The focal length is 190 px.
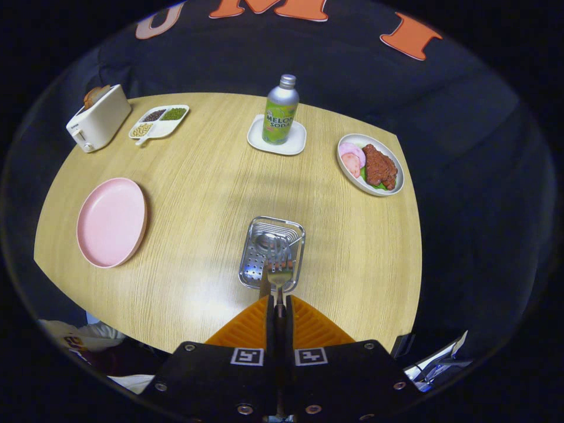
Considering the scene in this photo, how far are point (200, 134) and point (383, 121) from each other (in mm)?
645

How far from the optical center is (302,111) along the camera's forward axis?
505 millimetres

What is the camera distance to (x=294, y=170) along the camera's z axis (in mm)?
403

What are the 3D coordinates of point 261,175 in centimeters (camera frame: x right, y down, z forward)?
(-4.1, -8.5, 38.6)

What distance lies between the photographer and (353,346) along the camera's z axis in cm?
5.9

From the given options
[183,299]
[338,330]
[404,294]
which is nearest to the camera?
[338,330]

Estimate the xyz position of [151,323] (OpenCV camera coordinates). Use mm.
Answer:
(-240, 230, 229)

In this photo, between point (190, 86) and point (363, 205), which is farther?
point (190, 86)

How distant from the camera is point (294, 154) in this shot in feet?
1.39

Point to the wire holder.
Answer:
(271, 254)

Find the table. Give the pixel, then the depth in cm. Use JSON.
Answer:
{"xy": [228, 194], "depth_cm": 35.8}

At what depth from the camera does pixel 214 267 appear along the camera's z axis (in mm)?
298

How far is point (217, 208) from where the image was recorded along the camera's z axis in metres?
0.34

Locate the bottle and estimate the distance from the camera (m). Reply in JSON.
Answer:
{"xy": [281, 110], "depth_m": 0.309}

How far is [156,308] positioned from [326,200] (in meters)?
0.41

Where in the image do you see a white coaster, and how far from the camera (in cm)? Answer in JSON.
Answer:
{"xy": [296, 141], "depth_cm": 43.3}

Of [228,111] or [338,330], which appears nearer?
[338,330]

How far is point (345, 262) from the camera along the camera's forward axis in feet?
1.10

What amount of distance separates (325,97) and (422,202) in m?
0.63

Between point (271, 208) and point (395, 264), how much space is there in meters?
0.30

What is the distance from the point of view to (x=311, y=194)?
38.5 cm
